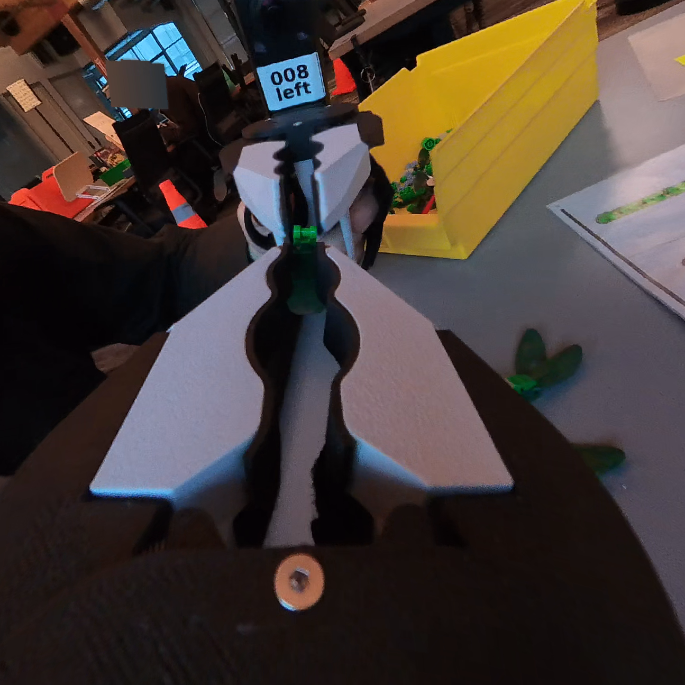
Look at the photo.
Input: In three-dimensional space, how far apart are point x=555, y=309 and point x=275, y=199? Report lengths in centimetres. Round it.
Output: 20
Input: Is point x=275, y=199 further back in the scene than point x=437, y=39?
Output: No
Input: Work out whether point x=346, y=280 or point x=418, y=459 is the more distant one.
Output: point x=346, y=280
